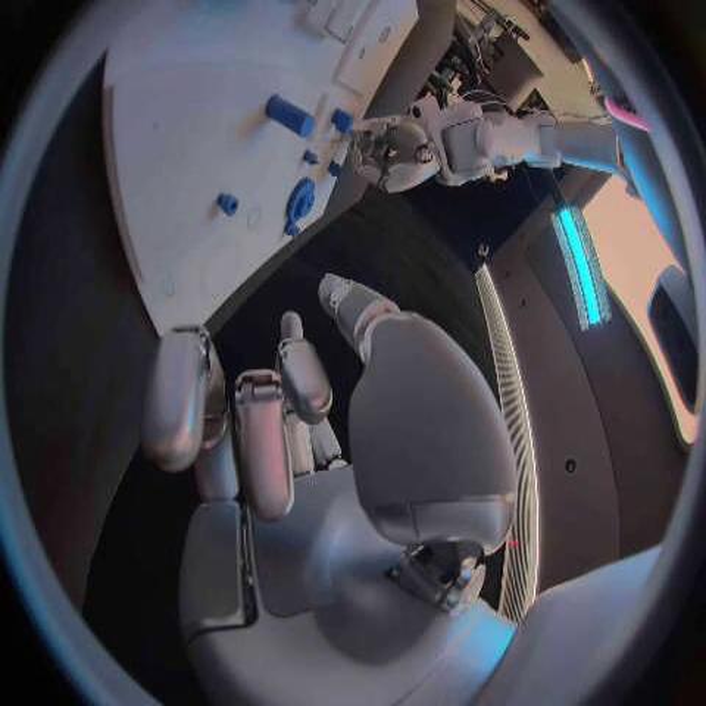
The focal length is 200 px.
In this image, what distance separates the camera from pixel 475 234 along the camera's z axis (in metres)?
2.292

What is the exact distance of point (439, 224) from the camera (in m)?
2.372

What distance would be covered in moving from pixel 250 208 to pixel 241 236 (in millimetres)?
30

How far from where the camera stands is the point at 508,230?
2.104m

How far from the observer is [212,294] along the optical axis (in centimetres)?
20.3

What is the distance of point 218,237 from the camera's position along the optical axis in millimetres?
156

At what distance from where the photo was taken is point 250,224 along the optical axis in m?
0.200

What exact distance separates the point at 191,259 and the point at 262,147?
0.101 m

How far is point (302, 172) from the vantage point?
233mm

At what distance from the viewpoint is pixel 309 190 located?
261mm

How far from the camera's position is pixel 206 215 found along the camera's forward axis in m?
0.122

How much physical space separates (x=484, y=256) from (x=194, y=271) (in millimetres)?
3263

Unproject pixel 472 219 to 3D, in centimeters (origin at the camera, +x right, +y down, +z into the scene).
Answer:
(175.3, -149.8, 222.2)

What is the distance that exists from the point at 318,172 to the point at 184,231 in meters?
0.248

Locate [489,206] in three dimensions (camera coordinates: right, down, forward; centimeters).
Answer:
(197.4, -164.1, 207.0)

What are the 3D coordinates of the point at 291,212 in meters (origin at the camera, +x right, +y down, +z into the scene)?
(-0.083, -0.168, 0.261)
